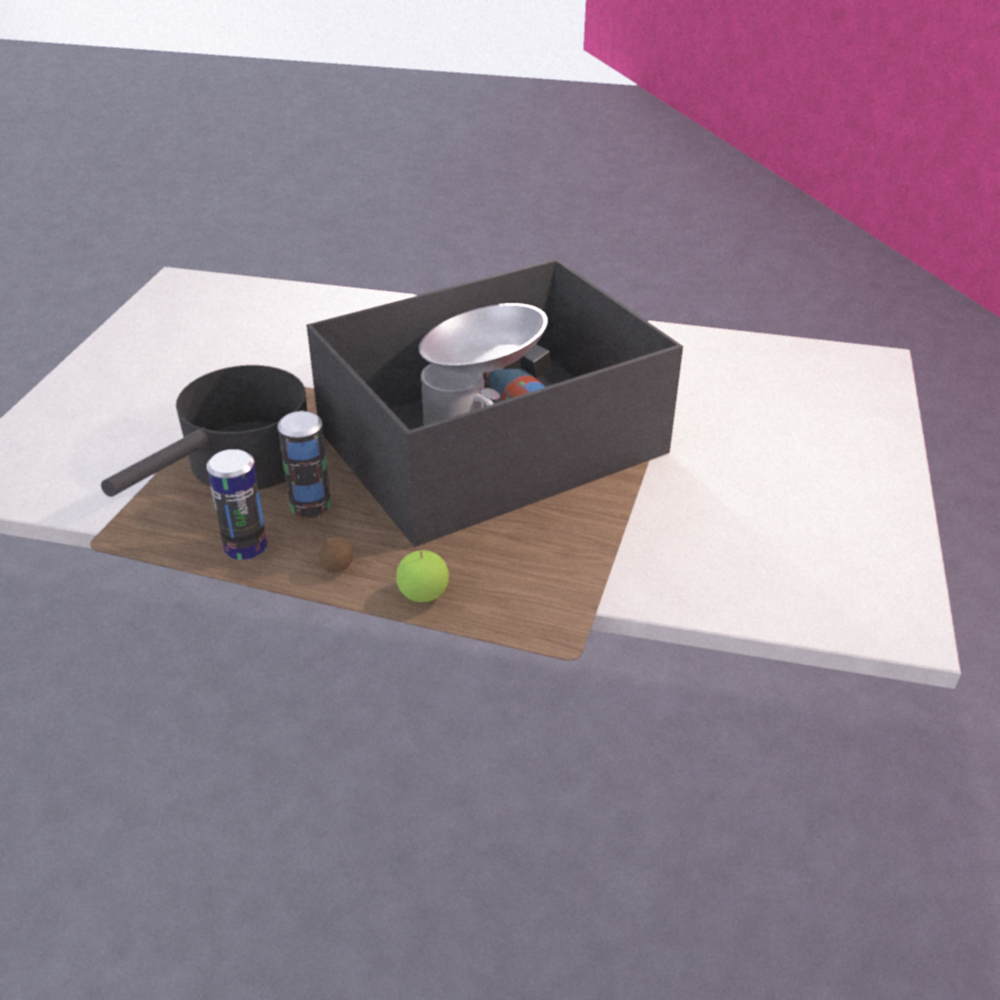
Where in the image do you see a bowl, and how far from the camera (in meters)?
[484, 338], 1.495 meters

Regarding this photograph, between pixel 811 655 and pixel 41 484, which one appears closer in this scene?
pixel 811 655

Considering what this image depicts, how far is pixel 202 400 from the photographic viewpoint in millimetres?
1461

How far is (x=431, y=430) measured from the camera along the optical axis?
122.2cm

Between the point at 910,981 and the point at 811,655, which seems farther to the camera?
the point at 910,981

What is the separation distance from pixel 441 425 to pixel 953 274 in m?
2.95

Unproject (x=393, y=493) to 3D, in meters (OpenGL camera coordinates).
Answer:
(-0.133, 0.008, -1.315)

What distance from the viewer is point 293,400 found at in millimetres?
1477

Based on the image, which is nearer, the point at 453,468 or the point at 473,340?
the point at 453,468

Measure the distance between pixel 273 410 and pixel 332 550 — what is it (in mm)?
347

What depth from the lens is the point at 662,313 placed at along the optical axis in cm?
346.1

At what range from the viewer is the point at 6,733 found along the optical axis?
6.821 ft

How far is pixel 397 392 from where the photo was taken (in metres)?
1.54

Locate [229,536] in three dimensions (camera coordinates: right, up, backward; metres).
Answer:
(-0.323, -0.044, -1.263)

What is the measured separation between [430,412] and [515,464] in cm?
17.8

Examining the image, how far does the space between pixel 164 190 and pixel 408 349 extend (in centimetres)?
317.8

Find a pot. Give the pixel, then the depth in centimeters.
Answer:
(226, 411), 149.8 centimeters

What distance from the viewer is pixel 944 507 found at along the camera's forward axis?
266.0 centimetres

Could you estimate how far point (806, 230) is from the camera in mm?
3985
